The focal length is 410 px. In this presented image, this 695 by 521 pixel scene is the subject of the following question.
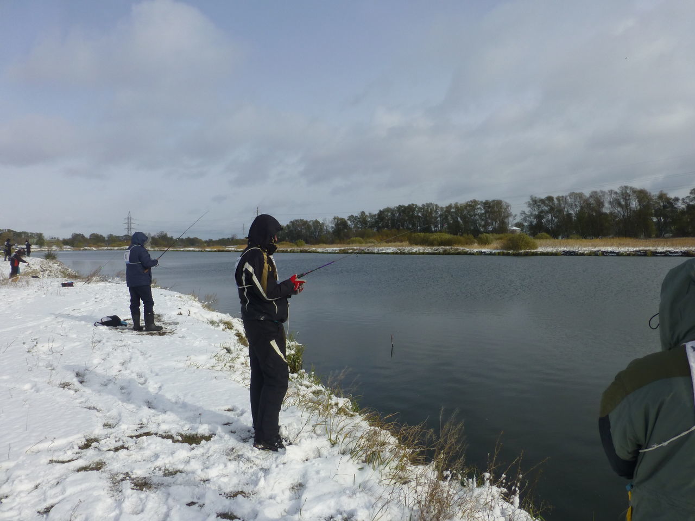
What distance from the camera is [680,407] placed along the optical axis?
1515 millimetres

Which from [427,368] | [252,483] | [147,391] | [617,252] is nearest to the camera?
[252,483]

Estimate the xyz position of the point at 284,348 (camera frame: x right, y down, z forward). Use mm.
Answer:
(-640, 895, 4168)

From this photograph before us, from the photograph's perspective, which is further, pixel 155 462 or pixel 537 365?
pixel 537 365

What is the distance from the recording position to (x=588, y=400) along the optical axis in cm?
754

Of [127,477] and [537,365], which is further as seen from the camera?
[537,365]

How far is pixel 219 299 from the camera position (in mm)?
20438

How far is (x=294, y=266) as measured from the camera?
40969 mm

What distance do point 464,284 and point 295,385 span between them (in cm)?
1846

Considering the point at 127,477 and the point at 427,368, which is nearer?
the point at 127,477

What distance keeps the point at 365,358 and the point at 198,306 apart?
22.0 ft

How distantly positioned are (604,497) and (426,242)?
58.1m

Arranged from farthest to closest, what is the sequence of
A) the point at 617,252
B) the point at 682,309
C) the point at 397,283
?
the point at 617,252
the point at 397,283
the point at 682,309

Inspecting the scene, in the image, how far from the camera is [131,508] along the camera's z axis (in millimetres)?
3143

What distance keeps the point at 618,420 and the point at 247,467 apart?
3177 millimetres

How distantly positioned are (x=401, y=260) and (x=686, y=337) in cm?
4457

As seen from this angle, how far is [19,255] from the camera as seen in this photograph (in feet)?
63.1

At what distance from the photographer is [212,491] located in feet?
11.1

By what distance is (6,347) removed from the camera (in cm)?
728

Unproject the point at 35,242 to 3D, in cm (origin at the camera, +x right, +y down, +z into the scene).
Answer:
(-6050, -353, 7919)

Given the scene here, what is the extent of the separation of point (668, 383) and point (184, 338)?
858 centimetres

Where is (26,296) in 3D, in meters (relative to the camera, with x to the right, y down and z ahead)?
(-11.13, 1.23, 14.17)

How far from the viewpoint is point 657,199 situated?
66562 millimetres
